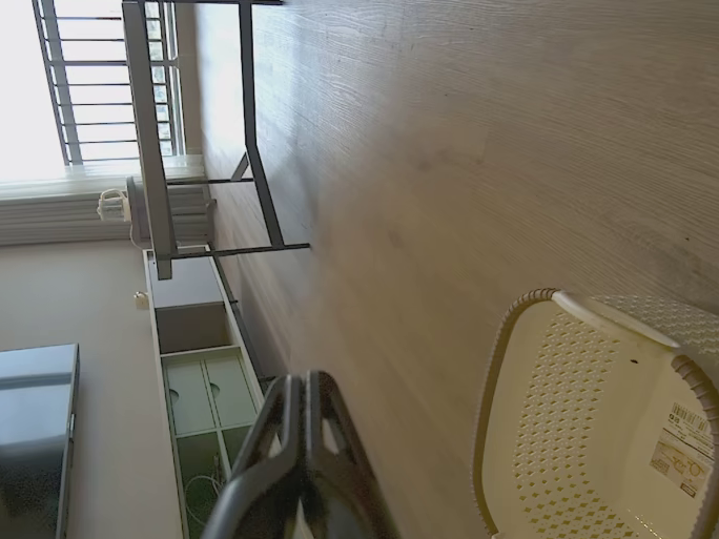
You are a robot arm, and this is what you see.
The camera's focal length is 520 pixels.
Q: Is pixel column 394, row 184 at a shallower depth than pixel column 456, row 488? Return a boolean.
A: False
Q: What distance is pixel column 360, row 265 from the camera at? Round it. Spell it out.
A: One hundred twenty-six centimetres
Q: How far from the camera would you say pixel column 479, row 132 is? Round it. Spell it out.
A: Eighty-one centimetres
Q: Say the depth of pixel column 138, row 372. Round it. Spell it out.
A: Two hundred twenty centimetres
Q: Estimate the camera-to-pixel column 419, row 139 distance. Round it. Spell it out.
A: Ninety-seven centimetres
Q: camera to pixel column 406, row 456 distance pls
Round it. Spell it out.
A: One hundred ten centimetres
